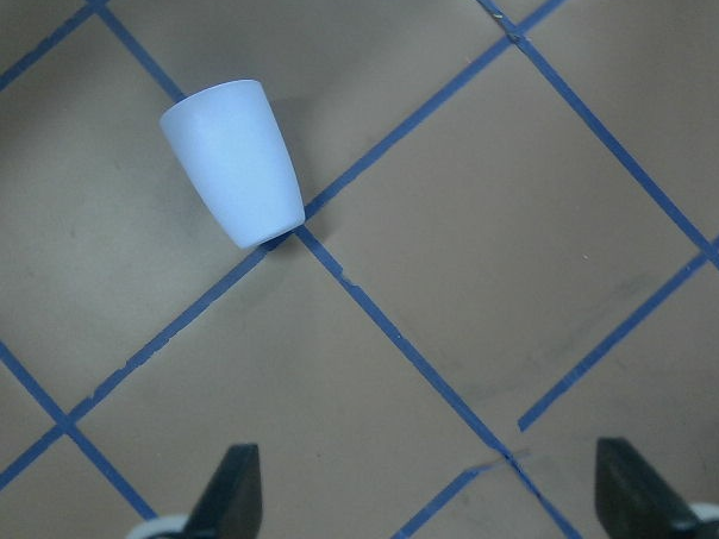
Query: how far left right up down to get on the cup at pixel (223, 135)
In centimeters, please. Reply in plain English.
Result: For a straight-on approach to the cup at pixel (223, 135), shift the end effector 12.2 centimetres to the left and 11.6 centimetres up.
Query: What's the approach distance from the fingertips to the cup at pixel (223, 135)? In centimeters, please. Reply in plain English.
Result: Looking down the gripper's axis, the fingertips are behind the cup at pixel (223, 135) by 22.6 centimetres.
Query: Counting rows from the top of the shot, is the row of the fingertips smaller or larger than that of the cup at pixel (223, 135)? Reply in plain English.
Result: The row number is larger for the fingertips.
